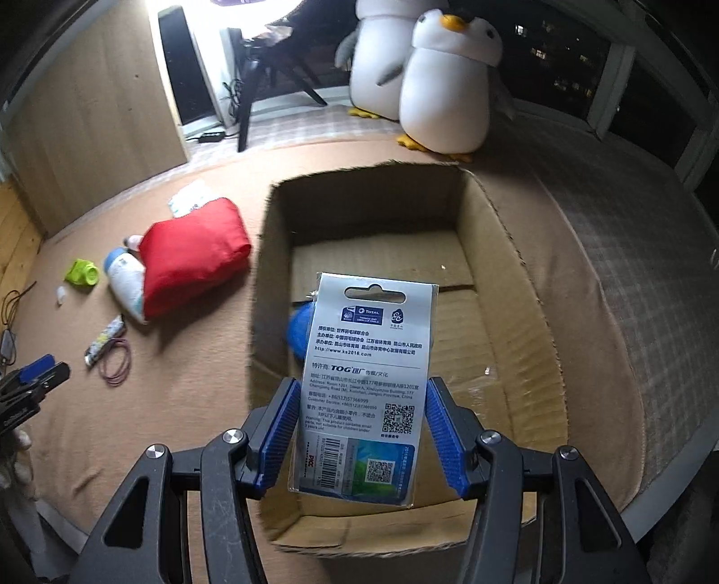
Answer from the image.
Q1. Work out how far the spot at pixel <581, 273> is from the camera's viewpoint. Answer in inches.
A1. About 9 inches

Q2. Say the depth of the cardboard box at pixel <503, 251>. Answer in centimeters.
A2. About 18 centimeters

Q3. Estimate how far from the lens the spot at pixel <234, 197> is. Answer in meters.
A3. About 0.30 meters

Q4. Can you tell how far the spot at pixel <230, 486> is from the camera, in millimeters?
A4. About 55 millimeters

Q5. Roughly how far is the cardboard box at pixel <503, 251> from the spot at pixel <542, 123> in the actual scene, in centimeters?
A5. About 52 centimeters

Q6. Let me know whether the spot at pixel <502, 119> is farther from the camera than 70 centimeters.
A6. No

